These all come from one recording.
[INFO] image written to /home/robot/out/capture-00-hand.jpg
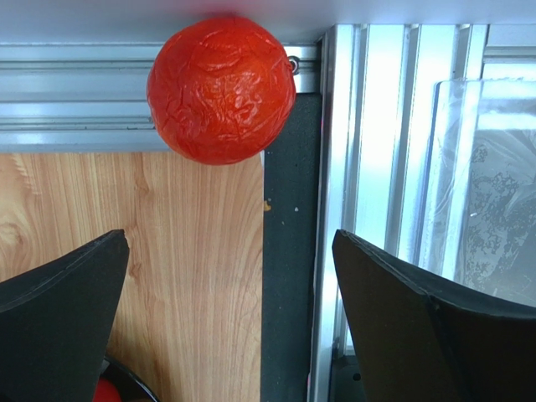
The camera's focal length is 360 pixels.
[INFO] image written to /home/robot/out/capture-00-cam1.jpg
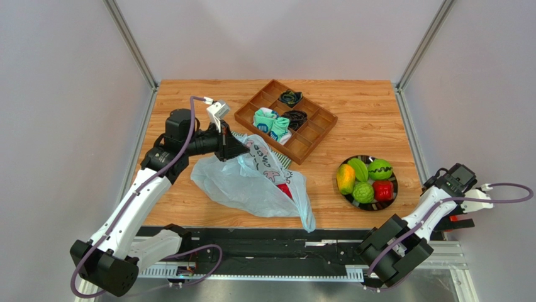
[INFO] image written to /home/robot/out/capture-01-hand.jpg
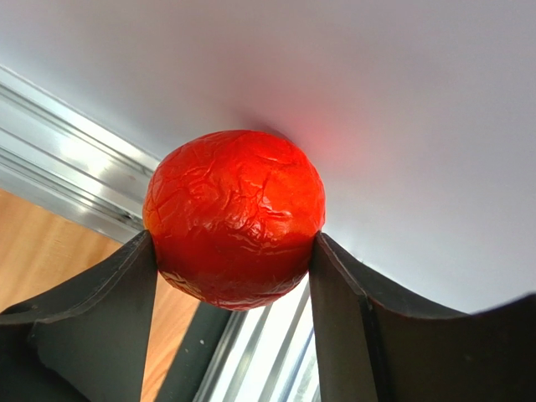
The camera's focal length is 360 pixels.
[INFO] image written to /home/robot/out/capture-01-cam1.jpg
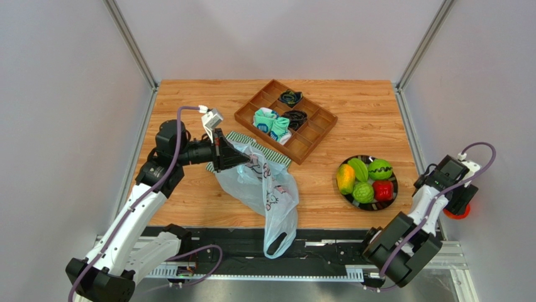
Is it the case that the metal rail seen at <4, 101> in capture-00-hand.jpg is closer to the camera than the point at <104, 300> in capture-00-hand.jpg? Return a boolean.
False
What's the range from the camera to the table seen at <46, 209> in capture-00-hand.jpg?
214 mm.
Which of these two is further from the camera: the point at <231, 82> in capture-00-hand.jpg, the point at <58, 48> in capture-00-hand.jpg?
The point at <58, 48> in capture-00-hand.jpg.
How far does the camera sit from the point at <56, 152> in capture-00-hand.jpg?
212 mm.
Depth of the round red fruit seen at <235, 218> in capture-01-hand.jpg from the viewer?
123 mm.
